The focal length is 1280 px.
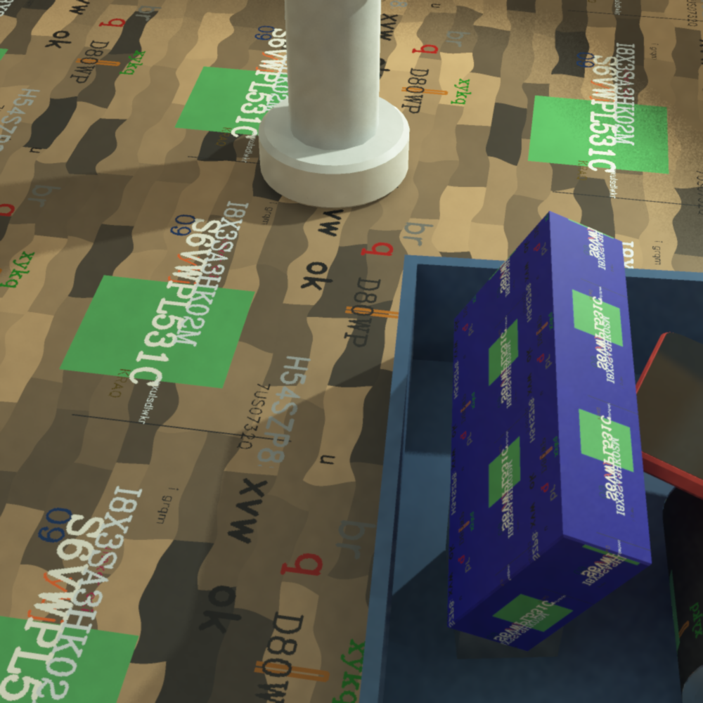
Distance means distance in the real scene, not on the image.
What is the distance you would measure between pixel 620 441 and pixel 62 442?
32.5 centimetres

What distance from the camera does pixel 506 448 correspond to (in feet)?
1.776

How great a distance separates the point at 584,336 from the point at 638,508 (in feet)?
0.269

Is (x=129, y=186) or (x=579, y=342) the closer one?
(x=579, y=342)

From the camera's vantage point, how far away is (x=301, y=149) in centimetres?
84.5

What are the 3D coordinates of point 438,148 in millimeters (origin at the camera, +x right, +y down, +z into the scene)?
(62, -144, 908)

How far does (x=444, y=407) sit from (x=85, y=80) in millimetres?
434

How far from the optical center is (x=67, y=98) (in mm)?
956

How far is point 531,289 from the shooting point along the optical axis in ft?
1.874

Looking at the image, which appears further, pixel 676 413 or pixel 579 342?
pixel 676 413

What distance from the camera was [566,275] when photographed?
562 millimetres

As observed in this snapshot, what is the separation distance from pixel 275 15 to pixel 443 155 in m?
0.239

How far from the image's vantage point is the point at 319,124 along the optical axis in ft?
2.731

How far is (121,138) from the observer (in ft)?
3.006

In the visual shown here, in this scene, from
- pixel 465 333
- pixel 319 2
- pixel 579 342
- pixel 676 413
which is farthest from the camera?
pixel 319 2

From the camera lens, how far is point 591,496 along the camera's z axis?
0.492 metres

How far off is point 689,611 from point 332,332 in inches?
11.50

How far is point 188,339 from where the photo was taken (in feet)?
2.497

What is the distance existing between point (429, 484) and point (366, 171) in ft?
0.820

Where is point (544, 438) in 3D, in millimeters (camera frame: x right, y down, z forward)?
(78, 35, 513)

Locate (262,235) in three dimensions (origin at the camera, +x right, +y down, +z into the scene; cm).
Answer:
(-5.8, -7.6, 83.5)

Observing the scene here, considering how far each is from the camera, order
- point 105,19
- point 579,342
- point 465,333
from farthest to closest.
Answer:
point 105,19 > point 465,333 > point 579,342
